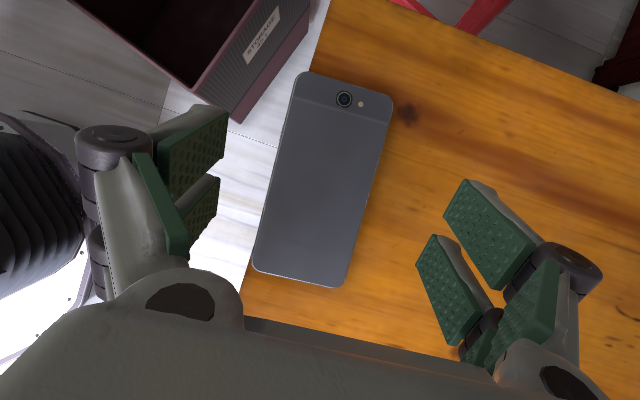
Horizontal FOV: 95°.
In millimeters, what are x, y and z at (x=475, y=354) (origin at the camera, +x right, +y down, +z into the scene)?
(46, 45, 87)

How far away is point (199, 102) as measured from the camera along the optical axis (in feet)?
2.84

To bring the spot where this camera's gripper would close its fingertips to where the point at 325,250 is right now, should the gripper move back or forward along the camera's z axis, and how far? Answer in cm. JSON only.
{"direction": "forward", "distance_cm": 10.3}

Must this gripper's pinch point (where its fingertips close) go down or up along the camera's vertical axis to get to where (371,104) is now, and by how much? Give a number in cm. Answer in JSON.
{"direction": "up", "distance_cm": 7.3}

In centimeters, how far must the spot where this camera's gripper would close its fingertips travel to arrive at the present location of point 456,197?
5.3

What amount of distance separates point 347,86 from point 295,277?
15.1 cm

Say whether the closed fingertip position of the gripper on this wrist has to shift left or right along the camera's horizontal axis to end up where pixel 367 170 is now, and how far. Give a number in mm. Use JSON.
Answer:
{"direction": "right", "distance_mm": 31}

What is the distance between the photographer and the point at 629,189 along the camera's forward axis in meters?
0.25

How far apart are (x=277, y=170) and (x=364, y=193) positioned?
0.07m

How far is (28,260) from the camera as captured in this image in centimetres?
50.9

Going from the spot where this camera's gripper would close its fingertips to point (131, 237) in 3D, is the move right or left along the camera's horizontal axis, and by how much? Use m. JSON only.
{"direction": "left", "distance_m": 0.039}

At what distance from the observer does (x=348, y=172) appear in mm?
226

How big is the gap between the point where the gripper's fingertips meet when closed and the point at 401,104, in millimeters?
139

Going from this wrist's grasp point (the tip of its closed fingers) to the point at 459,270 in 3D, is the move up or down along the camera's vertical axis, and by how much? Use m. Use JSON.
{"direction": "down", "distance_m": 0.027}

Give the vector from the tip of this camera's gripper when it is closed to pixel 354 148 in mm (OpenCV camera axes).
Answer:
(20, -40, 95)

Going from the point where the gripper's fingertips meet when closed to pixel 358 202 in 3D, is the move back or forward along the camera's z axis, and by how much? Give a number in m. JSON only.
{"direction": "forward", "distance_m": 0.101}

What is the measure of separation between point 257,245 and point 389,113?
142mm

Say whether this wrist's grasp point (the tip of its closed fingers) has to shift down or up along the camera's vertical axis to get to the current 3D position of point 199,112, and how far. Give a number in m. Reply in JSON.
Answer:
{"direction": "up", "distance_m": 0.032}

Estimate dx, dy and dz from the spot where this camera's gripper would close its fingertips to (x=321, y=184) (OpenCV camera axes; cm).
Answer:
(-0.5, -1.3, 9.7)

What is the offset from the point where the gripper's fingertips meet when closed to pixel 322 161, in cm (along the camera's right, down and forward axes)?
(-0.4, -3.0, 9.5)
